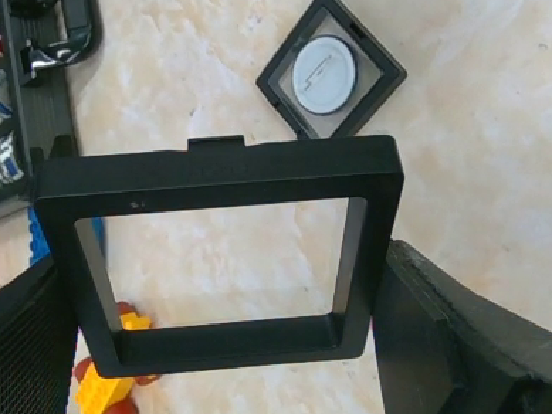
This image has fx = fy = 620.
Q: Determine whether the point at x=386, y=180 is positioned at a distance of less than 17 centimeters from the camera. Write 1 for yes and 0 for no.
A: 1
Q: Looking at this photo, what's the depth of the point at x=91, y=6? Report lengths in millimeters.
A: 476 millimeters
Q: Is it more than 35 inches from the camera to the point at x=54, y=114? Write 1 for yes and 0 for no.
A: 0
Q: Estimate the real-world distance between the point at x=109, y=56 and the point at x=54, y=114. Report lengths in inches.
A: 2.7 inches
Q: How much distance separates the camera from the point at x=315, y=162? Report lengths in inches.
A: 4.5 inches
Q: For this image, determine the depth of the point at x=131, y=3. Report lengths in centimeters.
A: 45.7 centimeters
